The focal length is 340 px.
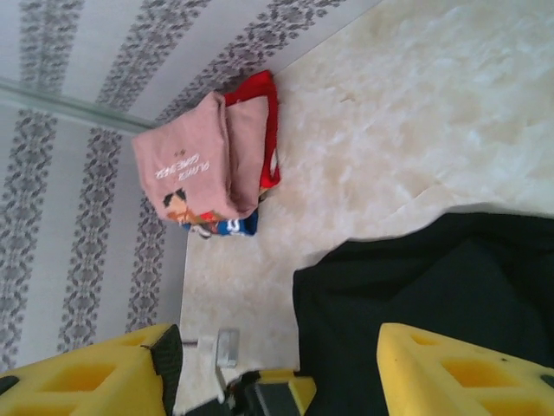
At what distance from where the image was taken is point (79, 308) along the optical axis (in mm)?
732

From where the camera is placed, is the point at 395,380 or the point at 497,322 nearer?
the point at 395,380

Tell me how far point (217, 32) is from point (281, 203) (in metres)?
0.277

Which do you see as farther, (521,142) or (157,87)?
(157,87)

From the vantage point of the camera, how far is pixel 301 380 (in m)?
0.371

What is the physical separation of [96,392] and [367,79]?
448 millimetres

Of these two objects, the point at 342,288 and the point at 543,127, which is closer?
the point at 543,127

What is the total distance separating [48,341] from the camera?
692 millimetres

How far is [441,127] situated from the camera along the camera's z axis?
0.343 metres

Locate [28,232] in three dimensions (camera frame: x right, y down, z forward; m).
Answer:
(-0.510, 0.043, 0.690)

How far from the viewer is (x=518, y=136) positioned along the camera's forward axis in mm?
286

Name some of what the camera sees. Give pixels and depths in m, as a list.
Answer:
- black shirt (433, 321): 0.311 m

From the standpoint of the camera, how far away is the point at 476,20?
1.077 ft

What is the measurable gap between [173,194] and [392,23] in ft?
1.424

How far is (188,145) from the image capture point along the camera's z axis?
58.7 cm

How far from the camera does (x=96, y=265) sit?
76.1 cm

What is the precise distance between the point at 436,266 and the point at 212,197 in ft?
1.117

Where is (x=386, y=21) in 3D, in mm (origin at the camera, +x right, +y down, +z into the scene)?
(136, -236, 419)
